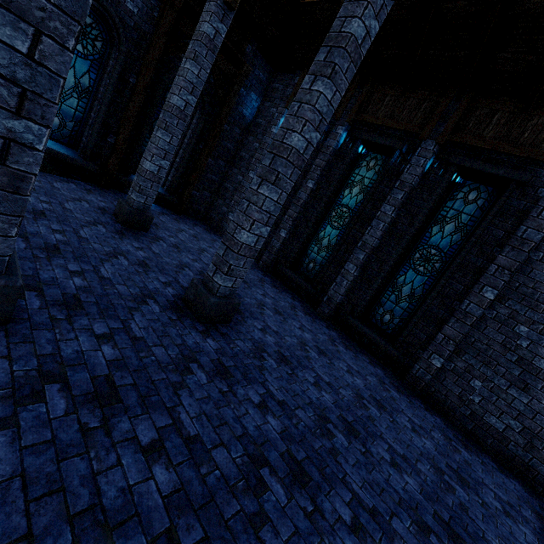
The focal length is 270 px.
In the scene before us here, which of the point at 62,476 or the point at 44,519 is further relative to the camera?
the point at 62,476

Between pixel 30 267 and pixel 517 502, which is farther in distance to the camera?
pixel 517 502

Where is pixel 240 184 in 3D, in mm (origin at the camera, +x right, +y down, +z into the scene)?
(-1322, -3714, 11594)

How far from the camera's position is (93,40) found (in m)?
7.83

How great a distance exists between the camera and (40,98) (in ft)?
6.94

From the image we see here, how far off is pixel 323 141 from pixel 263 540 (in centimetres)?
1031

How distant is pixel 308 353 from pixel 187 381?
3038mm

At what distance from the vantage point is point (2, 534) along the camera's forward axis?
153 cm

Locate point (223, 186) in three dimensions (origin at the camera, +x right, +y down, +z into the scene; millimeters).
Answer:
(-2184, -3884, 12367)

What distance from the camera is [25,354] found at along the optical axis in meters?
2.54

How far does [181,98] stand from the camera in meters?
6.33

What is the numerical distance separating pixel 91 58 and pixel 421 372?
41.3 feet

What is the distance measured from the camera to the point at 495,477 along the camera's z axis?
5000 mm

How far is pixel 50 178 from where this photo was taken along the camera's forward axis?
24.3 ft

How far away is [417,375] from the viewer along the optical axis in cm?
671

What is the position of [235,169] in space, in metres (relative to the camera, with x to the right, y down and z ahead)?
(-1.64, -4.55, 12.07)

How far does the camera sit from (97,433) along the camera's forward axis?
2244 millimetres

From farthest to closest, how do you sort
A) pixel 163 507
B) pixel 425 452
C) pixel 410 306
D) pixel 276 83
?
pixel 276 83 → pixel 410 306 → pixel 425 452 → pixel 163 507

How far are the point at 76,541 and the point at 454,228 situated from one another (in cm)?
856

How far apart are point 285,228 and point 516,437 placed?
7.96m

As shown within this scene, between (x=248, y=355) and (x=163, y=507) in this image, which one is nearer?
(x=163, y=507)

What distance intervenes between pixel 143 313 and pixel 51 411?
1.90 meters

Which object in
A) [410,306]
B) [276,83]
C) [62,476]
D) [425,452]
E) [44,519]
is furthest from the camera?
[276,83]
